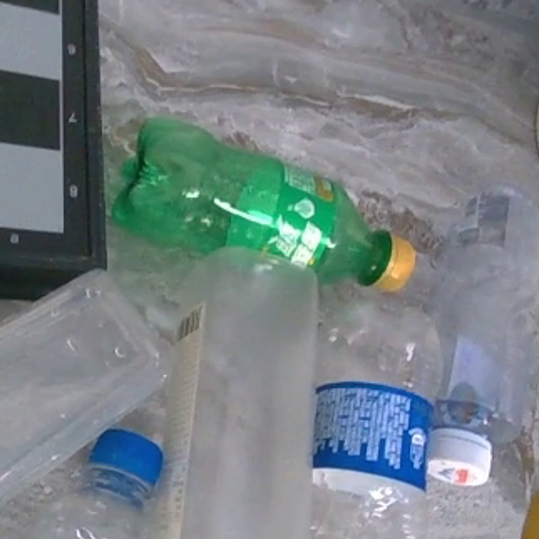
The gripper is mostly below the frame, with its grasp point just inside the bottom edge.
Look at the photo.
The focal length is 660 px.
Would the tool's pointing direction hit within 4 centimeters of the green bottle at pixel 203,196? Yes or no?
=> yes
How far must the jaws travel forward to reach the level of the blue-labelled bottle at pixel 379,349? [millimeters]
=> ~198 millimeters
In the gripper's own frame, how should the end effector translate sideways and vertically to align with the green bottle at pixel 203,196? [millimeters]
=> 7 millimeters to the right and 25 millimeters down
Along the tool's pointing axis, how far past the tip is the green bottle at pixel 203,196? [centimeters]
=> ~22.5 centimeters
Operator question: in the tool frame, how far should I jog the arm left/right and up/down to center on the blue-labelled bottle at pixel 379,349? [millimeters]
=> 90 millimeters to the right and 90 millimeters down
